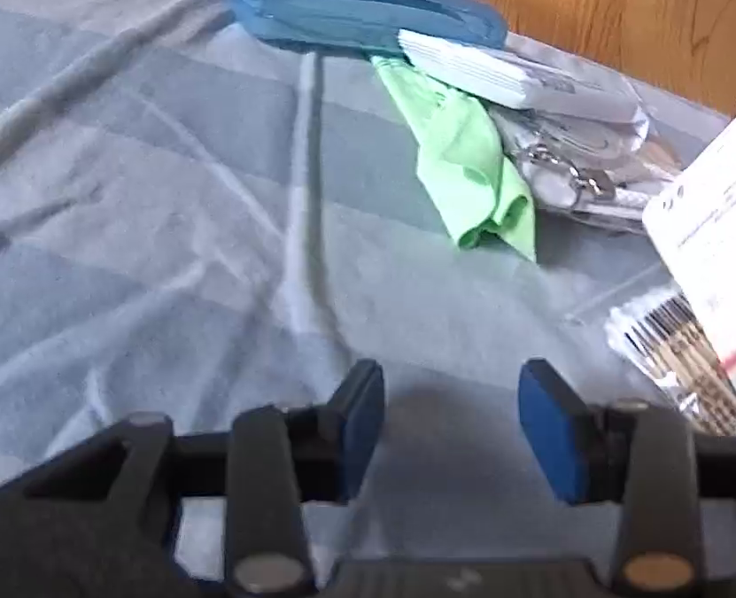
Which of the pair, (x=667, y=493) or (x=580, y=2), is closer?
(x=667, y=493)

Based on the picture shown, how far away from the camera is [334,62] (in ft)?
0.955

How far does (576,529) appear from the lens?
16.9 centimetres

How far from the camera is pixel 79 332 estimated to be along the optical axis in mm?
162

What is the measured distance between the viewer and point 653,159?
28.7 centimetres

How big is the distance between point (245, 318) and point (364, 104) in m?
0.132

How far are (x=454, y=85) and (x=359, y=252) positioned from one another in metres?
0.100

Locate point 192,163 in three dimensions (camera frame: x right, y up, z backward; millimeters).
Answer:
(-61, 45, -217)

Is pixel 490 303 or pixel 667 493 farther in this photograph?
pixel 490 303

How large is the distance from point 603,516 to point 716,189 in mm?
115

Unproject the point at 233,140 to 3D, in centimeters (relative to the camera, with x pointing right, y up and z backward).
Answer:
(-5.0, 5.6, -23.2)

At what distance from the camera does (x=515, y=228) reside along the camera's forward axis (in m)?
0.224

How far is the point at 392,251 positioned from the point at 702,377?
112mm

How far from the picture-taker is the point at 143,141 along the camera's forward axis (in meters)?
0.216

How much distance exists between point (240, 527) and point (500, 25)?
1.029 feet

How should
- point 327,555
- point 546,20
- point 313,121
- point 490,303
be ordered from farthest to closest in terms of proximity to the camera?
point 546,20, point 313,121, point 490,303, point 327,555

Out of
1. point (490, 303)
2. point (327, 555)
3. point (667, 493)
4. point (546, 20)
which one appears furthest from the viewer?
point (546, 20)

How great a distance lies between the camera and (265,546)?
7.0cm

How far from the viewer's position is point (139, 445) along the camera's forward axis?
0.301 feet

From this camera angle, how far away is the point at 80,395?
15.1 centimetres

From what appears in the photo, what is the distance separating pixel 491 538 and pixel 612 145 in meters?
0.189

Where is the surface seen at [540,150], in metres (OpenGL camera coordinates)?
(0.067, 0.058, -0.247)

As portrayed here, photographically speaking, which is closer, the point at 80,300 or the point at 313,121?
the point at 80,300
